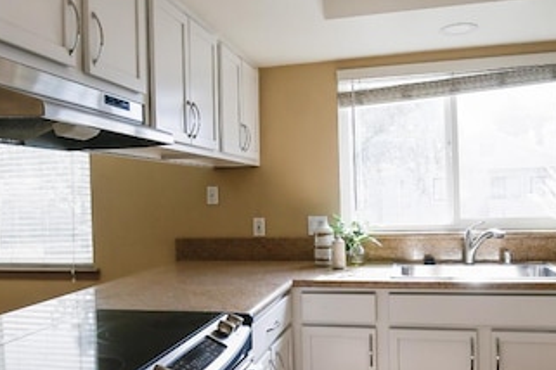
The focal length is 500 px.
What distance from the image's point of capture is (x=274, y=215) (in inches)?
120

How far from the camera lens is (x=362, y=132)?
305 centimetres

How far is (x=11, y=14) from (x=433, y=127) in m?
2.32

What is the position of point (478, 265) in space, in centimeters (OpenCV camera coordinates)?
(109, 44, 268)

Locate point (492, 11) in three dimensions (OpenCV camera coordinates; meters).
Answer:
(0.99, -0.80, 2.32)

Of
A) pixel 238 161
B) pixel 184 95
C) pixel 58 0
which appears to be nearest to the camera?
pixel 58 0

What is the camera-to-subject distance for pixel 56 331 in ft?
5.01

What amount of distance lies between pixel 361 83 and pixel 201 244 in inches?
54.3

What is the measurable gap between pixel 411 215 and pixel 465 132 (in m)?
0.57

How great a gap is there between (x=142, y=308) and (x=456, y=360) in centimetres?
139

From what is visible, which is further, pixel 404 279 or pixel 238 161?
pixel 238 161

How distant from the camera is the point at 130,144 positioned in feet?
6.21

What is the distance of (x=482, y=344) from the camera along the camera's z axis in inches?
85.5

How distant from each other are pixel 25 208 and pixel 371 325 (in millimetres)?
2356

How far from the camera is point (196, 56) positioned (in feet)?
7.31

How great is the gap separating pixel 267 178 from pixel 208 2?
1226 millimetres

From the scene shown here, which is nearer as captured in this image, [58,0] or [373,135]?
[58,0]

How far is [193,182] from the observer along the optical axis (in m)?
3.11

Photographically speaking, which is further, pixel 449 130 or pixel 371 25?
pixel 449 130

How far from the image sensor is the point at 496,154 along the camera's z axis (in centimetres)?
286

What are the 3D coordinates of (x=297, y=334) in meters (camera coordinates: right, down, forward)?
(0.09, 0.72, 2.36)

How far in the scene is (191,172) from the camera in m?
3.11

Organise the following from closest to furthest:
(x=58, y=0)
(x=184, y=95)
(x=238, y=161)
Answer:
(x=58, y=0), (x=184, y=95), (x=238, y=161)
